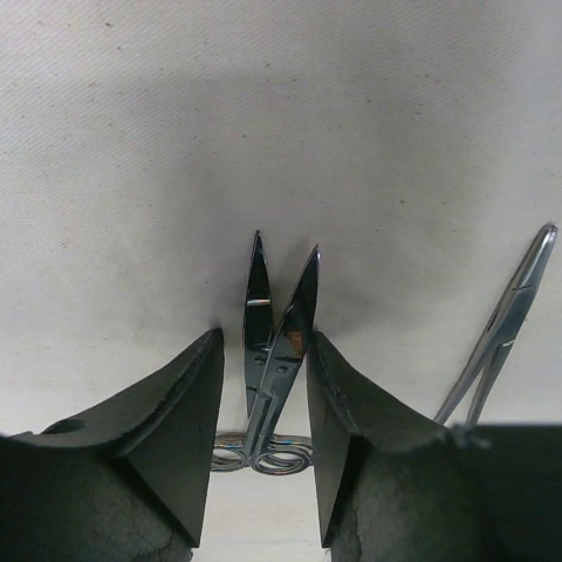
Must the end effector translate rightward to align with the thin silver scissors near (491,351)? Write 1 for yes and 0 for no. 1
